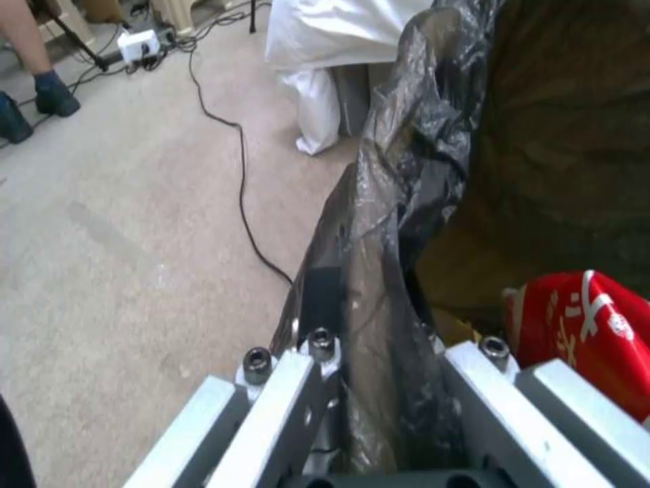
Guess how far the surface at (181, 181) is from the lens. 100cm
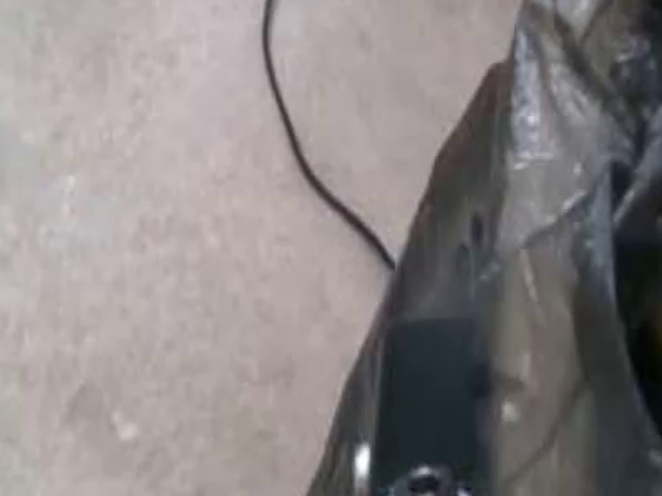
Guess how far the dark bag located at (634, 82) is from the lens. 13cm
